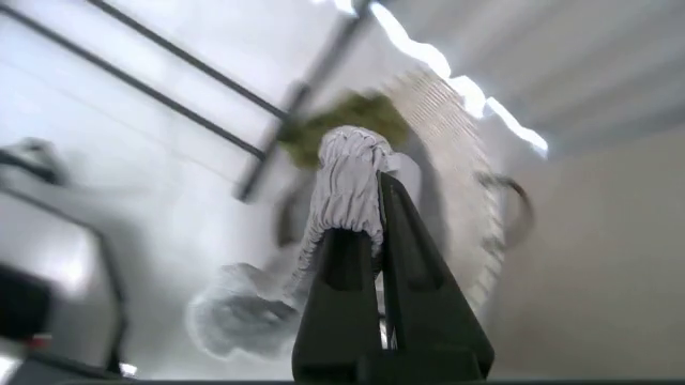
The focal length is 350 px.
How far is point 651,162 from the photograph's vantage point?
0.98 metres

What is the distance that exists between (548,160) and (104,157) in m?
1.41

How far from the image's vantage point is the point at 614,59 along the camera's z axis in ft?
3.47

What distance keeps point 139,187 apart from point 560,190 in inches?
50.43

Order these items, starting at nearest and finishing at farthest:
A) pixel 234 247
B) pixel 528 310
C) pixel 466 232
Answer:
1. pixel 466 232
2. pixel 234 247
3. pixel 528 310

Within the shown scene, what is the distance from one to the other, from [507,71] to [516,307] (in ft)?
2.69

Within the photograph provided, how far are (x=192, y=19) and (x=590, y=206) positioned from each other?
1318 millimetres

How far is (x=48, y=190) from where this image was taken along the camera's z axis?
2.424 ft

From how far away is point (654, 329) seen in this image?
81.5cm

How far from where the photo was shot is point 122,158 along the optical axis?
0.82 meters

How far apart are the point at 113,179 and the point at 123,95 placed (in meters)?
0.22

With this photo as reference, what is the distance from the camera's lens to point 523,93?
129.6 cm

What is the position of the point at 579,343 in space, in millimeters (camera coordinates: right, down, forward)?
(644, 408, 923)

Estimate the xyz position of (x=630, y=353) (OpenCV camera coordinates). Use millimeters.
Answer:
(705, 391, 831)

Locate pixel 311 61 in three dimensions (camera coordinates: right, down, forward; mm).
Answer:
(-95, -428, 1120)

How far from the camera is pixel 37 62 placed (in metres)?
0.79

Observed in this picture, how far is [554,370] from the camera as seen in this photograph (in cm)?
93.9

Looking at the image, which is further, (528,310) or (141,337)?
(528,310)

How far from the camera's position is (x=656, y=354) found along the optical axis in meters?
0.79

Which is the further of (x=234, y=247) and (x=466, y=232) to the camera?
(x=234, y=247)

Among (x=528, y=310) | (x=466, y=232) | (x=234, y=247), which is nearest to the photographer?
(x=466, y=232)

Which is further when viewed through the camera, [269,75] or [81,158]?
[269,75]

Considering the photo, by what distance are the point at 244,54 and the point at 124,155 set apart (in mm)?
446
